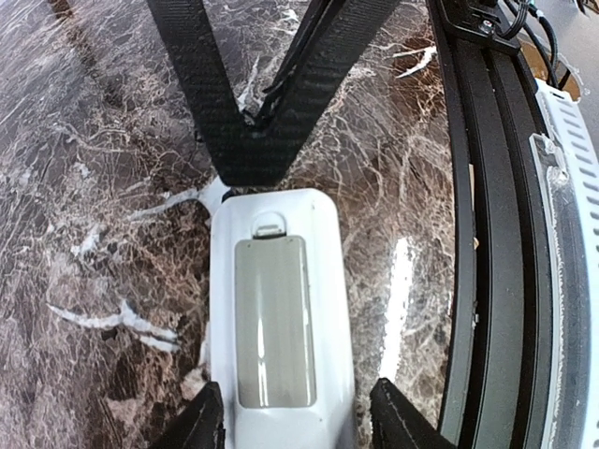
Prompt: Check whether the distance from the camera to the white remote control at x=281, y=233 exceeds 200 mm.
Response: No.

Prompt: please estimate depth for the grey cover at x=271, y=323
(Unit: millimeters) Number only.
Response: 98

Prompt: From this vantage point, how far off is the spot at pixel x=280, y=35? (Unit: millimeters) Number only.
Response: 194

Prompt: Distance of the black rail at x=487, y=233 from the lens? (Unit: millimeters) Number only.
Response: 134

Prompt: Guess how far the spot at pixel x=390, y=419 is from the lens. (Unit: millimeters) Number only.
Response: 76

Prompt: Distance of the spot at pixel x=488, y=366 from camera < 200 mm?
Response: Yes.

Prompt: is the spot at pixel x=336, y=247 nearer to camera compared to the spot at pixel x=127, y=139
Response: Yes.

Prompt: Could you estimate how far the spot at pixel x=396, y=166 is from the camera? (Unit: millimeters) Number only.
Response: 149

